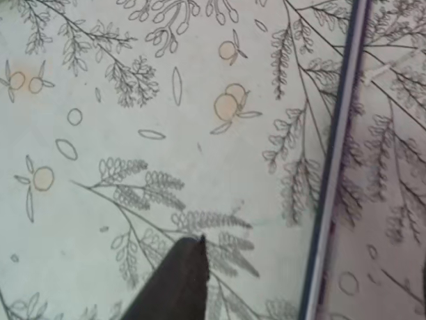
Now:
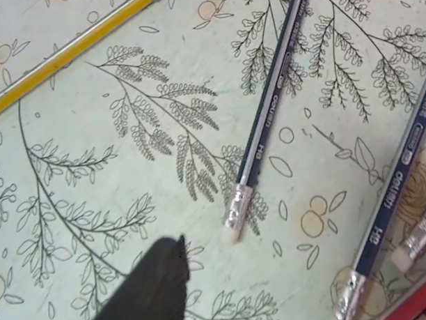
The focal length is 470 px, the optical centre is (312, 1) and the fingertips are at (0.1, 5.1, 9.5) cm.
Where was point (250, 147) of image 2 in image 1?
[307, 303]
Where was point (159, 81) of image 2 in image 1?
[174, 209]
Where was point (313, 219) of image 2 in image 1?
out of view
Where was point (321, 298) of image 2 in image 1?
out of view
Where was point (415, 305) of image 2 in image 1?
out of view
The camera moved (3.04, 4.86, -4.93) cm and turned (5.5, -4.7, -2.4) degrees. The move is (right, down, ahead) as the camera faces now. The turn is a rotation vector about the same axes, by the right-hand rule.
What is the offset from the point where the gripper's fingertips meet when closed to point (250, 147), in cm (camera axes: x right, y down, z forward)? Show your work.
Same point in image 1: (307, 303)
Lens distortion: small
With the camera's turn undone = (307, 303) rotated by (-5.5, 4.7, 2.4) degrees = (332, 372)
Disparity in y = 372 - 147 = 225 px
Pixels from centre = 372 - 1 = 371 px
Depth = (focal length · move down - pixels from centre · move ahead) / disparity = (470 · 4.86 - 371 · (-4.93)) / 225 = (2284.2 - (-1829.03)) / 225 = 4113.23 / 225 = 18.3 cm
Right of the camera ≈ -2.4 cm
Down from the camera ≈ 5.3 cm
Offset = (right, down, depth) - fingertips = (-2.4, 5.3, 18.3) - (0.1, 5.1, 9.5) = (-2.5, 0.2, 8.8) cm
Between the fingers? no
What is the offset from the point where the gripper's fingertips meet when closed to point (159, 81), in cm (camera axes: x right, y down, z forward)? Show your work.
Same point in image 1: (174, 209)
Lens distortion: small
With the camera's turn undone = (174, 209) rotated by (-5.5, 4.7, 2.4) degrees = (200, 255)
Disparity in y = 255 - 81 = 174 px
Pixels from centre = 255 - 1 = 254 px
Depth = (focal length · move down - pixels from centre · move ahead) / disparity = (470 · 4.86 - 254 · (-4.93)) / 174 = (2284.2 - (-1252.22)) / 174 = 3536.42 / 174 = 20.3 cm
Right of the camera ≈ -6.6 cm
Down from the camera ≈ 3.2 cm
Offset = (right, down, depth) - fingertips = (-6.6, 3.2, 20.3) - (0.1, 5.1, 9.5) = (-6.7, -1.9, 10.8) cm
Between the fingers? no
